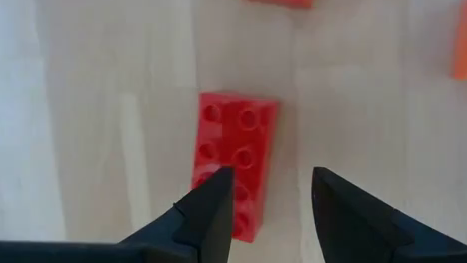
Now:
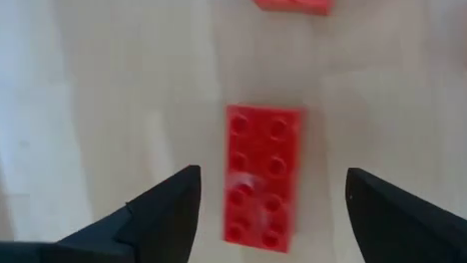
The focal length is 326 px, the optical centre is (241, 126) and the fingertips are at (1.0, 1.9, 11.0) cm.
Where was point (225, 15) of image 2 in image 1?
[206, 2]
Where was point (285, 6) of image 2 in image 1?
out of view
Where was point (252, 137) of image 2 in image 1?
[223, 126]
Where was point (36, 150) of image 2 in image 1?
[5, 125]
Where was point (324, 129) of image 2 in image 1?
[296, 123]
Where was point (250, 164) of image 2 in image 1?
[219, 153]
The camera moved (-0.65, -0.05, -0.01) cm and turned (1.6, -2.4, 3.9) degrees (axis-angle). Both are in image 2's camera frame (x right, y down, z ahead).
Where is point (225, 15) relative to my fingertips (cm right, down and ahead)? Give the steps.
In image 1: (206, 2)
Lens distortion: small
With the camera's turn undone = (206, 2) rotated by (-1.6, 2.4, -3.9) degrees = (212, 15)
Shift in x = 212 − 225 = -13 px
Pixels from centre = 212 − 241 = -29 px
Depth = (focal length × move right − pixels from centre × move ahead) / shift = (326 × (-0.65) − (-29) × (-0.01)) / (-13) = (-211.9 − 0.29) / (-13) = -212.19 / (-13) = 16.3 cm
Right of the camera = (x − centre x) × depth / focal length = (225 − 241) × 16.3 / 326 = -0.8 cm
Down from the camera = (y − centre y) × depth / focal length = (15 − 126) × 16.3 / 326 = -5.6 cm
From the fingertips = (right, down, depth) − fingertips = (-0.8, -5.6, 16.3) − (1.0, 1.9, 11.0) = (-1.8, -7.5, 5.3) cm
Between the fingers? no
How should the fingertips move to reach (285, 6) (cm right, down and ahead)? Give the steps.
In image 1: out of view, so can't triangulate
Estimated depth ≈ 13.8 cm
Right of the camera = (x − centre x) × depth / focal length = (285 − 241) × 13.8 / 326 = 1.9 cm
Down from the camera = (y − centre y) × depth / focal length = (6 − 126) × 13.8 / 326 = -5.1 cm
From the fingertips = (right, down, depth) − fingertips = (1.9, -5.1, 13.8) − (1.0, 1.9, 11.0) = (0.9, -7.0, 2.8) cm
Between the fingers? no
